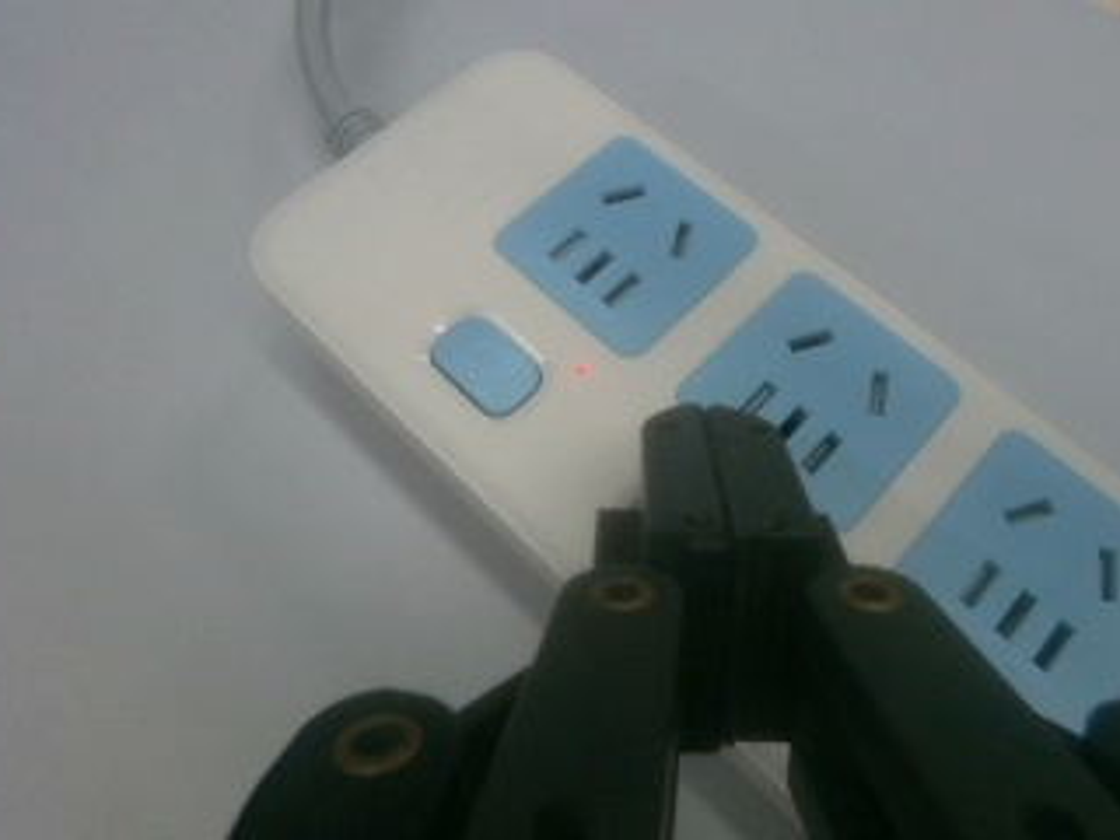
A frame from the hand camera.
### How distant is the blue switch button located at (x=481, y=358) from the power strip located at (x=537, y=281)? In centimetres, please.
I get 1.7 cm.

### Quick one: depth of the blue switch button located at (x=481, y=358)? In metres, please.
0.123 m.

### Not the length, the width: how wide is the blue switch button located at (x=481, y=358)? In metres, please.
Maybe 0.011 m.

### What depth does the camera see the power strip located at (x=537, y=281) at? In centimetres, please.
12.8 cm from the camera.

